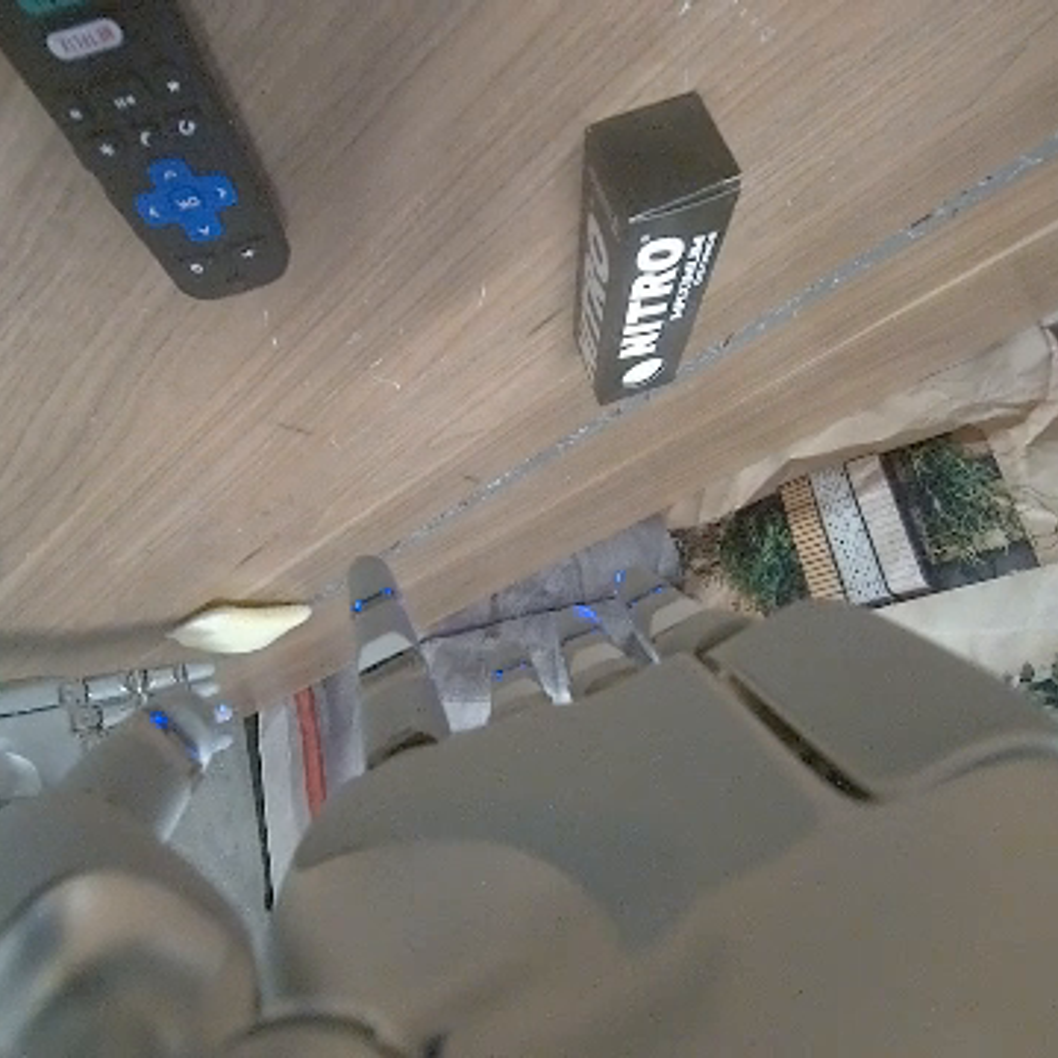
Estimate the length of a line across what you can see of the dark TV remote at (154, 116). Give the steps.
Real size: about 4.2 cm
Opposite edges: (86, 166), (212, 75)
Apparent size = sqrt((212 - 86)^2 + (166 - 75)^2) = 155 px
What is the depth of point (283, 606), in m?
0.608
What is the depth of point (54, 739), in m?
0.467
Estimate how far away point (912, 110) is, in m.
0.279
